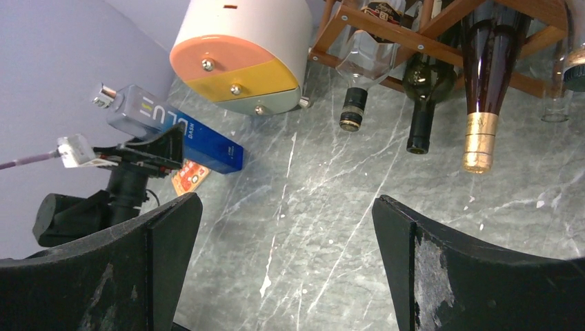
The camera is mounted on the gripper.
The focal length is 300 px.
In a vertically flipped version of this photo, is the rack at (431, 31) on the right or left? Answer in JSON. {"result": "right"}
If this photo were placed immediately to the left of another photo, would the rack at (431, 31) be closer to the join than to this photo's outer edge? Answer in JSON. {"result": "yes"}
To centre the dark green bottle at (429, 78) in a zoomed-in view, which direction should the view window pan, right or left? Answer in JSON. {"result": "right"}
